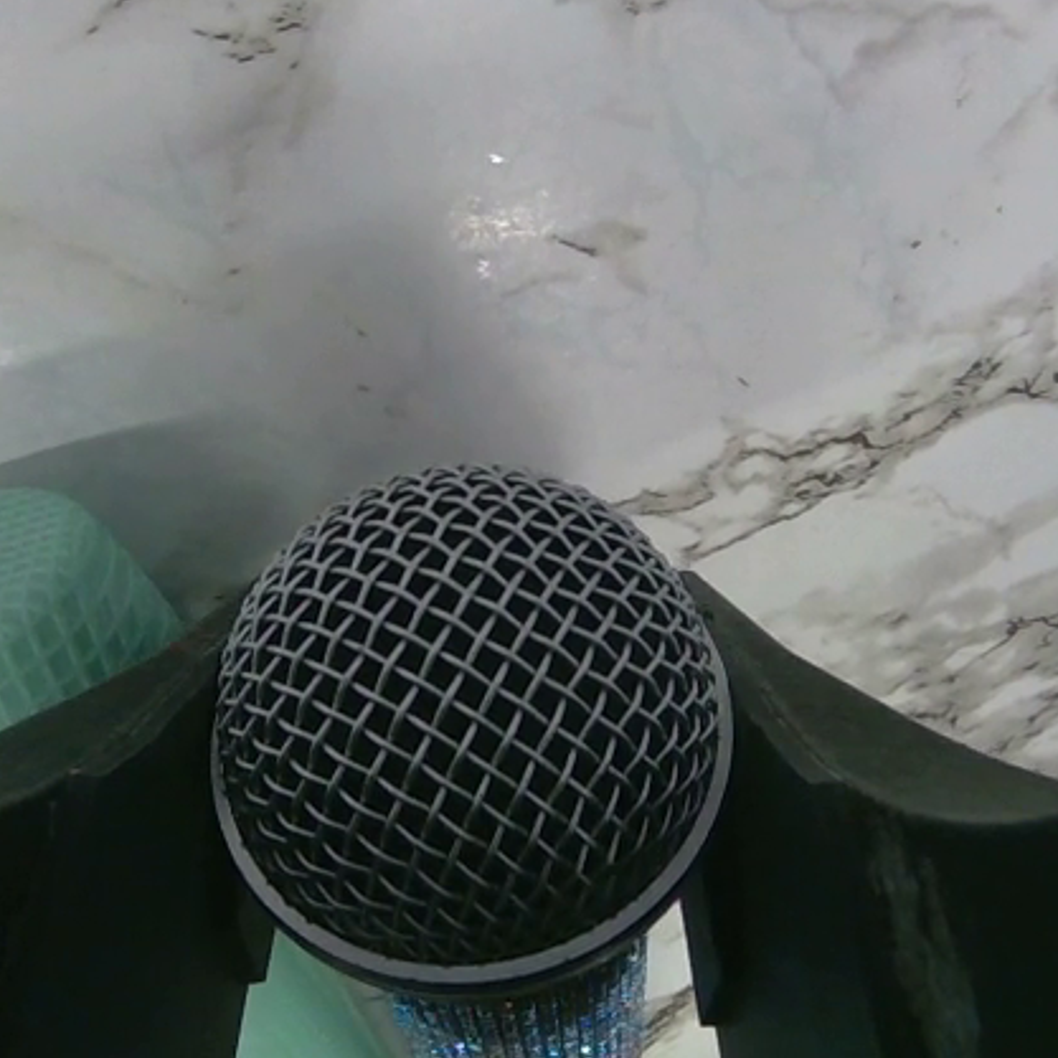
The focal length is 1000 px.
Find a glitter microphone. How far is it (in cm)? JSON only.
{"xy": [473, 744], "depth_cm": 9.4}
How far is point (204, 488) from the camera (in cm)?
15.4
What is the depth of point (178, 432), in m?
0.148
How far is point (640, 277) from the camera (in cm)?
16.0
